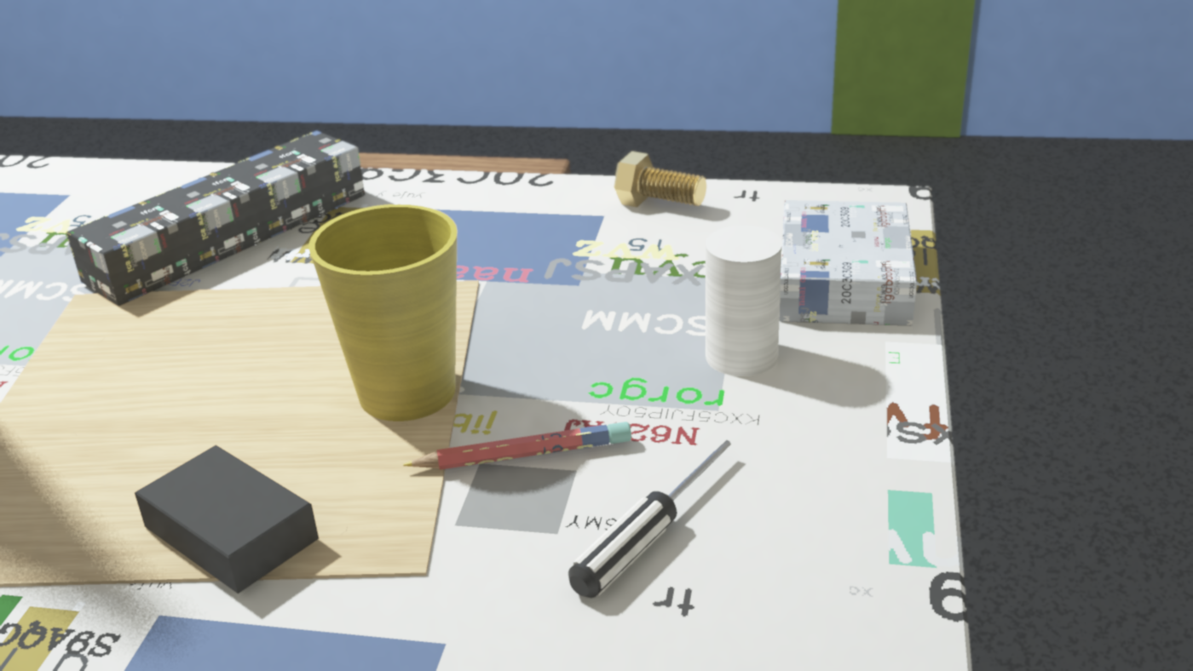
Question: Estimate the camera's range to the pencil seen at (525, 446).
Answer: The estimated depth of the pencil seen at (525, 446) from the camera is 0.635 meters.

Question: Answer this for the image: the bolt seen at (655, 183) closer to the camera than the box seen at (227, 517)? Reply YES or NO.
Answer: NO

Question: Would you say the surface at (164, 224) sits under 1.7 meters away from the camera? Reply YES or NO.
Answer: YES

Question: Is the surface at (435, 387) less than 1 meter away from where the picture was taken? Reply YES or NO.
Answer: YES

